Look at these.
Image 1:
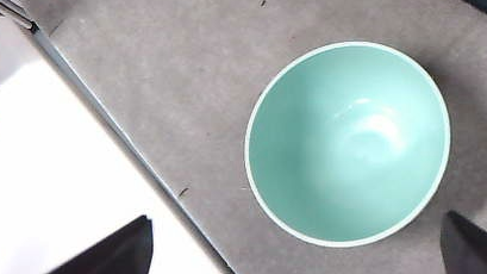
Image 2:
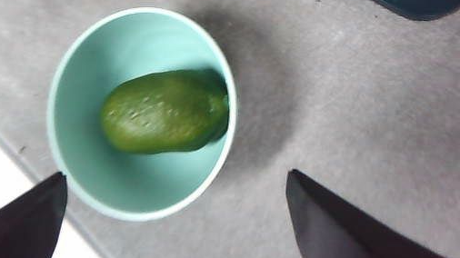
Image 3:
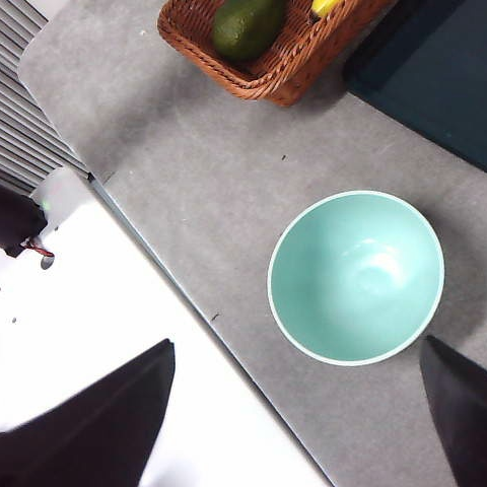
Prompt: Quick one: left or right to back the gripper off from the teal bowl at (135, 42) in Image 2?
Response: right

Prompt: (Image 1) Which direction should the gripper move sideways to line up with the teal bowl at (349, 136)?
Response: right

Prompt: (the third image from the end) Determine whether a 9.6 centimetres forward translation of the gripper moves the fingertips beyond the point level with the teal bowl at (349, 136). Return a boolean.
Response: False

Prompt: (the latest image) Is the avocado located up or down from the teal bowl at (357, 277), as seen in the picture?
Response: up

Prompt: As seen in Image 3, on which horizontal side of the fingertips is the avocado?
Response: left

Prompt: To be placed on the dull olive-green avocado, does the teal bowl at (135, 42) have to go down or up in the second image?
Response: down

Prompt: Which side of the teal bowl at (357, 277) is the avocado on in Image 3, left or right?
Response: left

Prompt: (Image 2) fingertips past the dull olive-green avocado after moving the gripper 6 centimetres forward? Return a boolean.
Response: False

